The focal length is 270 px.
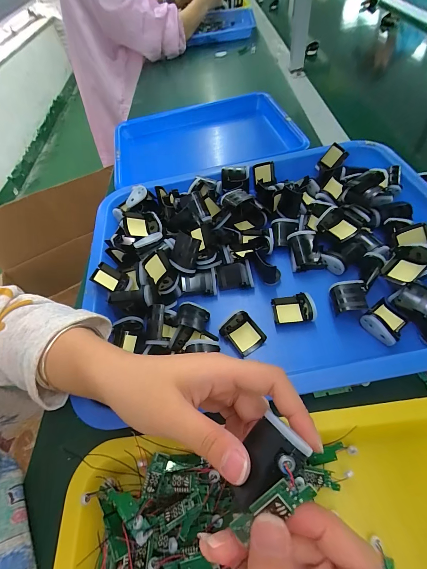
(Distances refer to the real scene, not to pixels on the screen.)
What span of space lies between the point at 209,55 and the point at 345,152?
2.287 feet

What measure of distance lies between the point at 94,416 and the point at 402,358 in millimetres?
265

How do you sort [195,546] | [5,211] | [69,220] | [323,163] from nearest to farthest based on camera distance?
1. [195,546]
2. [323,163]
3. [5,211]
4. [69,220]

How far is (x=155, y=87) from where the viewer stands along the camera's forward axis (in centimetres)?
93.9

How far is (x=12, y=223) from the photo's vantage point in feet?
2.641

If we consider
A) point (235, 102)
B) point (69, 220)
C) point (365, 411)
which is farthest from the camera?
point (69, 220)

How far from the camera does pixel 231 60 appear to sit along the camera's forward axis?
83.6 centimetres

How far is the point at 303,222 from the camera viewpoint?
35.4 centimetres

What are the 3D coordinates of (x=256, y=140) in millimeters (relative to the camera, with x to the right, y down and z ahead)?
(101, -342, 635)

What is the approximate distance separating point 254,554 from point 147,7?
1123mm

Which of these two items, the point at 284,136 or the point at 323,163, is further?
the point at 284,136

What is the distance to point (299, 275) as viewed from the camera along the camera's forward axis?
1.072 ft

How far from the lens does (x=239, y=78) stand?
36.06 inches

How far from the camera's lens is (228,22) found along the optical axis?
95.0cm

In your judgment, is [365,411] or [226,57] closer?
[365,411]

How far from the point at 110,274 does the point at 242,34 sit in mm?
1000

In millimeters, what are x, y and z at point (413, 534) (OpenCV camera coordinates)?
(145, 181, 194)

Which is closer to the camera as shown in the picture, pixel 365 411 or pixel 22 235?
pixel 365 411

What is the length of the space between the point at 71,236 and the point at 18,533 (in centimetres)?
84.0

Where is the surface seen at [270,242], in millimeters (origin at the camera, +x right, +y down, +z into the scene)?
(71, -52, 331)

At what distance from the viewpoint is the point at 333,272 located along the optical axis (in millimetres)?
317

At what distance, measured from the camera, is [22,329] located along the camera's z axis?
23.1 centimetres

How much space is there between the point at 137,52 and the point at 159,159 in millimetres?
509
